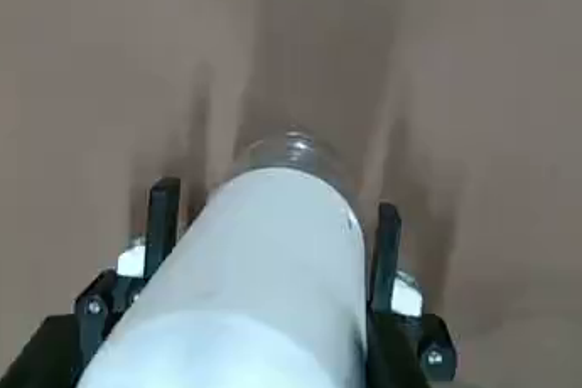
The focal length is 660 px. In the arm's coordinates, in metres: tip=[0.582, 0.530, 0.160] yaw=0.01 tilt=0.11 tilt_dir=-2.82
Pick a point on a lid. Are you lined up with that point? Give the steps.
Lid: at (225, 353)
Where the gripper would land: (226, 329)
Offset right in the image ≈ 0.006 m
Offset up in the image ≈ 0.015 m, after correcting for the viewing angle (in raw pixels, the point is below the landing spot)
Image right, in the arm's axes = (cos(yaw), sin(yaw)) = (cos(0.01), sin(0.01)) = (1.000, 0.010)
Image up, in the arm's axes = (-sin(yaw), cos(yaw)) = (-0.010, 1.000)
Move = offset right × image right + offset up × image up = 0.006 × (1.000, 0.010) + 0.015 × (-0.010, 1.000) = (0.006, 0.015) m
Target = tip + move = (0.582, 0.530) + (0.006, 0.015) = (0.588, 0.545) m
Length of the move = √(0.006² + 0.015²) = 0.016 m
Lined up (within 0.02 m)? 0.016 < 0.02, so yes
